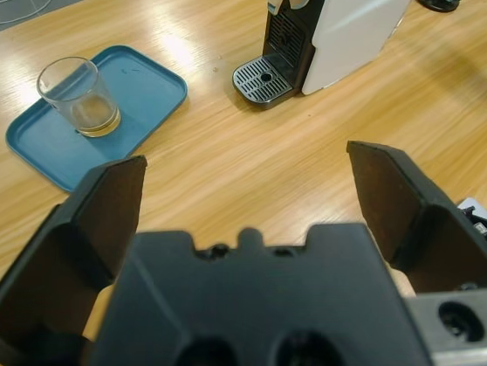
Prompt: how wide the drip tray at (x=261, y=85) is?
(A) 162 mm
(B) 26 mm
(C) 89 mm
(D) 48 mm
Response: C

